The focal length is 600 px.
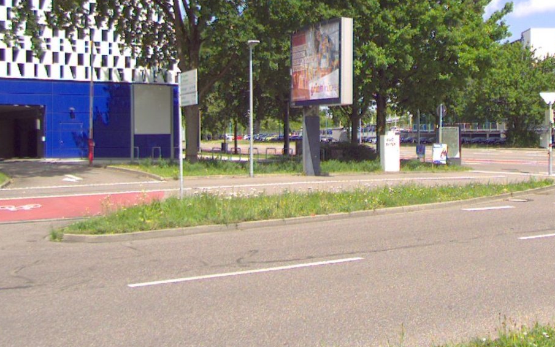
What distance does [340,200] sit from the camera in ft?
40.9

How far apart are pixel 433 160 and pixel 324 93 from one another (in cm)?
921

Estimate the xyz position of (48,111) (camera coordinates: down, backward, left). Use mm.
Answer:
(-3559, -36401, 13491)

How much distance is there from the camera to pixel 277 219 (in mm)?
11490

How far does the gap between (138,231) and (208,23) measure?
16.2 m

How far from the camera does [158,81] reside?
3251 centimetres

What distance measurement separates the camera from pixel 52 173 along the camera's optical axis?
72.7 ft

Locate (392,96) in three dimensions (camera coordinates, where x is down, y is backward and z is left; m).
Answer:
(-4.24, -34.14, -6.59)

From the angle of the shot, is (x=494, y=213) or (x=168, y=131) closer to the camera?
(x=494, y=213)

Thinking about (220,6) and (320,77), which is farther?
(220,6)

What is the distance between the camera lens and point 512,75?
71.1m

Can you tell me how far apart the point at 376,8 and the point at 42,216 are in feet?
73.0

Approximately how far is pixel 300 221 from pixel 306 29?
499 inches

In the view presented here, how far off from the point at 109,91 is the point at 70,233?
29521mm

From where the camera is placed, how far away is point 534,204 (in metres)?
13.1

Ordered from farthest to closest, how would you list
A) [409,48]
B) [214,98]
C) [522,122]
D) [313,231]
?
[522,122] > [214,98] > [409,48] > [313,231]

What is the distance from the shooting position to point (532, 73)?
68.2 m

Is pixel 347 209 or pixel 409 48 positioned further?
pixel 409 48

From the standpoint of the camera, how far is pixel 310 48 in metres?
21.8

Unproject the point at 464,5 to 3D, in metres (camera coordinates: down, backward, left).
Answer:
(-8.47, -30.78, -9.85)

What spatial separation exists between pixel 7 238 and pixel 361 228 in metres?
5.60

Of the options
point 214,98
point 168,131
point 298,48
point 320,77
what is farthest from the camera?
point 214,98

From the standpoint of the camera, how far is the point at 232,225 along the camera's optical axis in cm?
1066
